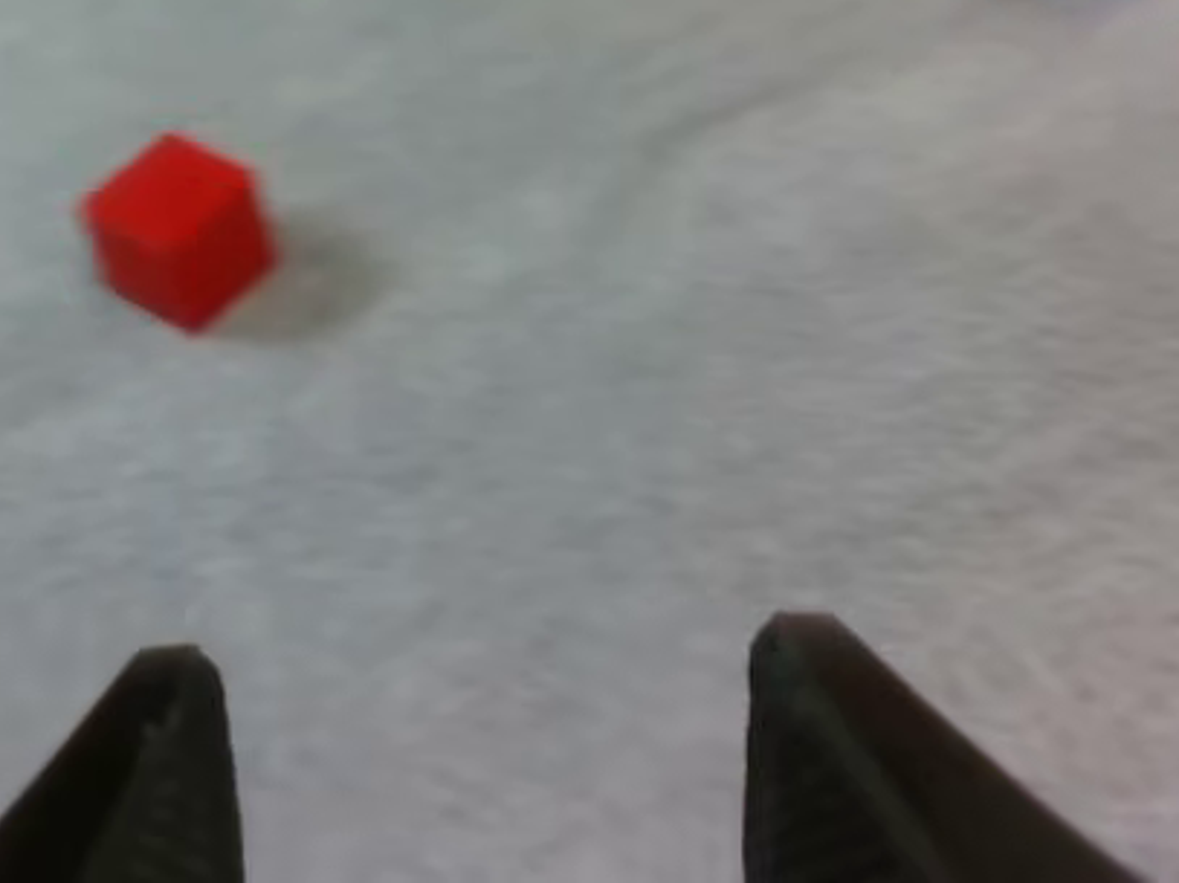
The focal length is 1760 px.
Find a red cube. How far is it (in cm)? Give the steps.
Location: (175, 224)
Edges: (127, 169), (240, 294)
Size in the image = √((240 - 127)² + (294 - 169)²) = 169 px
True size ≈ 5.0 cm
Depth = focal length · true size / size in the image = 1760 · 5.0 / 169 = 52.1 cm
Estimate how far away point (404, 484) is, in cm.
47.3
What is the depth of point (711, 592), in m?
0.433
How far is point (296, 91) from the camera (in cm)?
59.9
